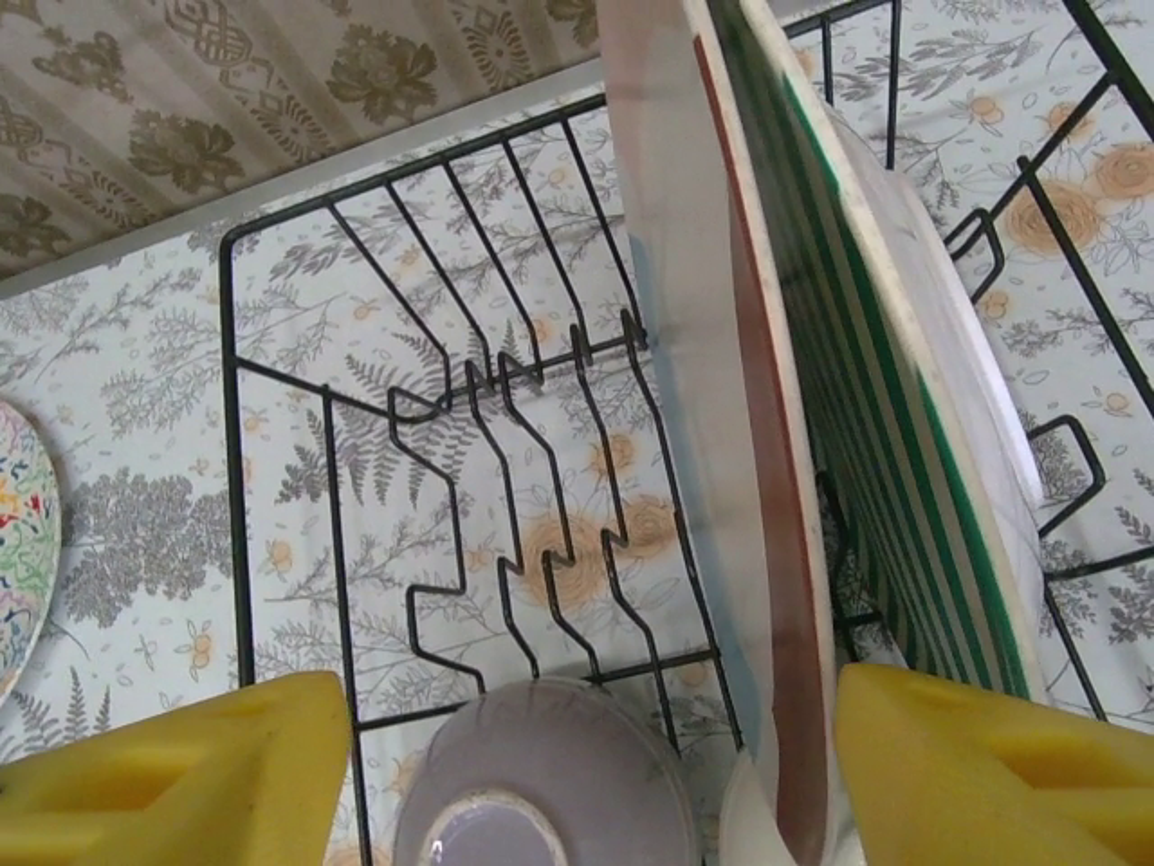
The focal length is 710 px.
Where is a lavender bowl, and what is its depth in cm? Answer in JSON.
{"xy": [538, 774], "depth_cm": 22.6}
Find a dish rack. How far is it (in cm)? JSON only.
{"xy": [482, 379], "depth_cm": 34.3}
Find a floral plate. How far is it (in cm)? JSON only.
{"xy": [29, 497], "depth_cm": 41.3}
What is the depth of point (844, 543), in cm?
29.9
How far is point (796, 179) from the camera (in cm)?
9.9
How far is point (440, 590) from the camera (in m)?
0.342
